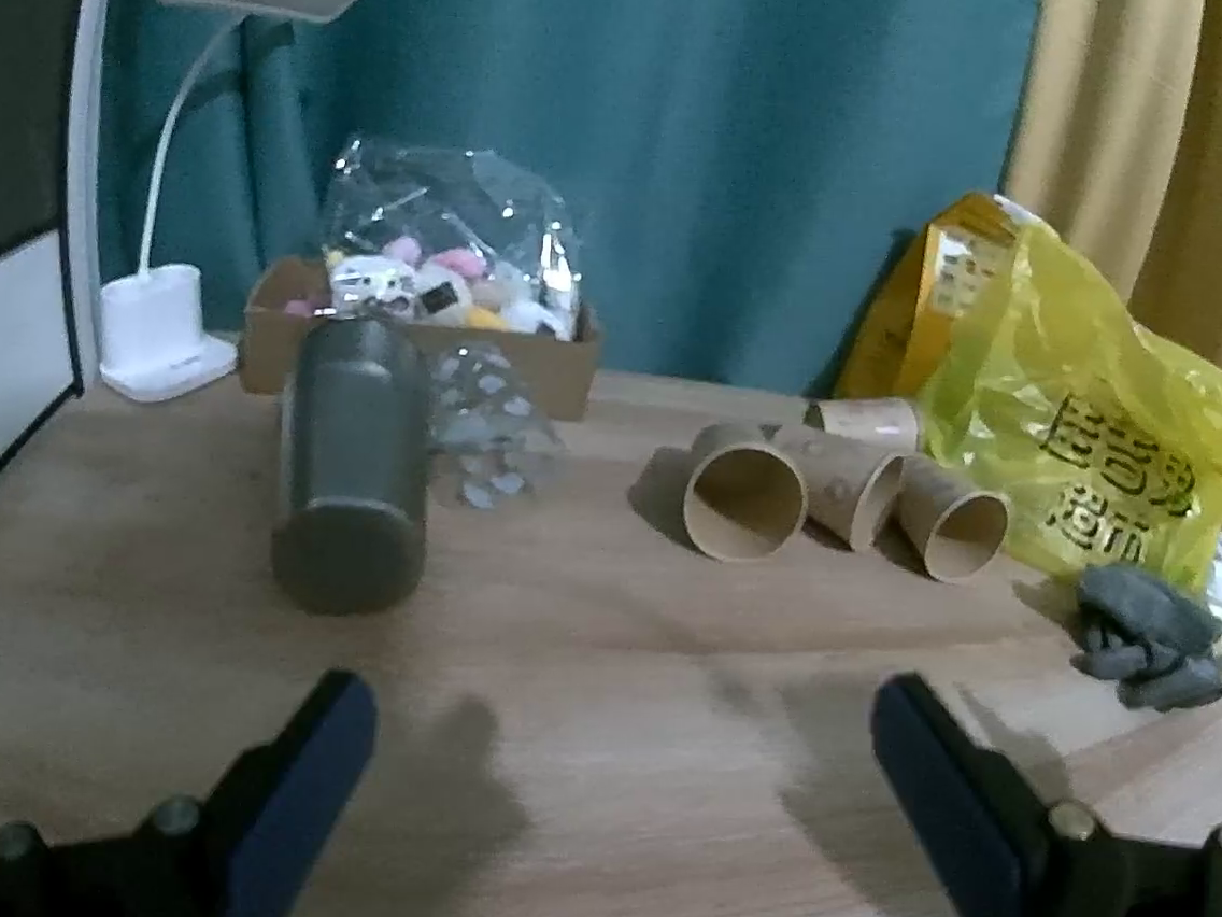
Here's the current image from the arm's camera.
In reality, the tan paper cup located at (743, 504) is eight centimetres wide.
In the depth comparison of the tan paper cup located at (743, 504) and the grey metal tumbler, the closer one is the grey metal tumbler.
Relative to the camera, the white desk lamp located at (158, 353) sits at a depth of forty centimetres.
